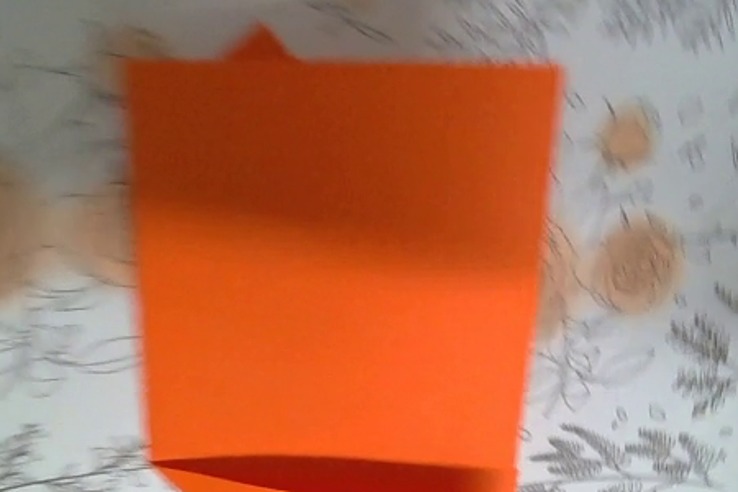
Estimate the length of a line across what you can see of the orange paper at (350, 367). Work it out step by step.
Physical size ≈ 10.2 cm
Opposite edges: (144, 349), (523, 383)
Apparent size = √((523 - 144)² + (383 - 349)²) = 381 px
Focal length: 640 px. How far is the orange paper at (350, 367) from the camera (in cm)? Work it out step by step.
Depth = focal length · physical size / apparent size = 640 · 10.2 / 381 = 17.1 cm
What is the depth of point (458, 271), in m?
0.17
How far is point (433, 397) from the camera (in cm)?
17.3
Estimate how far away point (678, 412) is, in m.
0.21
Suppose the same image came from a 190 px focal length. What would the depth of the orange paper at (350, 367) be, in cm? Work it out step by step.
Depth = focal length · physical size / apparent size = 190 · 10.2 / 381 = 5.1 cm
